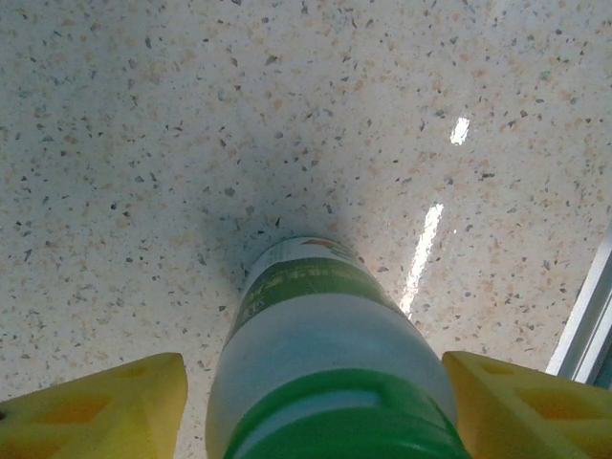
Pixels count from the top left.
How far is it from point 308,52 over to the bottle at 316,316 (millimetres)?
103 millimetres

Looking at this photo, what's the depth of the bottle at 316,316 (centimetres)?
7.1 centimetres

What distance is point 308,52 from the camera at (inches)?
5.3 inches

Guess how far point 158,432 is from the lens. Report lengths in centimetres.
7.9 centimetres

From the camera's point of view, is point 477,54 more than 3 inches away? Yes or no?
yes

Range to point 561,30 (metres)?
0.138 metres

